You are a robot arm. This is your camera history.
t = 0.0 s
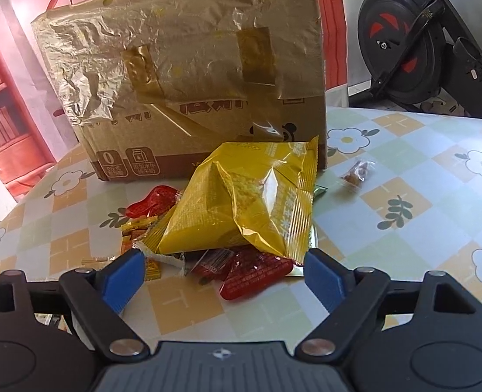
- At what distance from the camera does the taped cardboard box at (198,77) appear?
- 0.287 m
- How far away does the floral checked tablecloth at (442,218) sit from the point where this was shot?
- 0.270 m
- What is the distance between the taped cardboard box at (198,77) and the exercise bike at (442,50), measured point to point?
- 1.033 m
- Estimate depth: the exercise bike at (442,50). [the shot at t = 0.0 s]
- 0.890 m
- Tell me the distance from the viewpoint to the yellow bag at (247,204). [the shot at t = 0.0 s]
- 0.222 m
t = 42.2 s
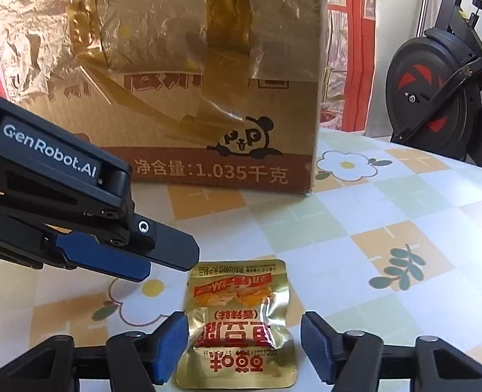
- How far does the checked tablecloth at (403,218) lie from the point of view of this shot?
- 0.234 m
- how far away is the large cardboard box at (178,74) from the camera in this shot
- 0.226 m
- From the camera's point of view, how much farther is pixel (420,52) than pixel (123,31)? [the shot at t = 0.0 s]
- 0.704 m
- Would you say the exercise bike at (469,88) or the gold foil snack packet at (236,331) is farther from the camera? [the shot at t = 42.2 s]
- The exercise bike
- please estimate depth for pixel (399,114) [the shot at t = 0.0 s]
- 0.415 m
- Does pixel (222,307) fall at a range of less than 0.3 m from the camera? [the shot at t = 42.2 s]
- Yes
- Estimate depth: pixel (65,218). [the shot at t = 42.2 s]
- 0.115 m
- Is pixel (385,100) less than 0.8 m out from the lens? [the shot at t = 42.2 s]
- No
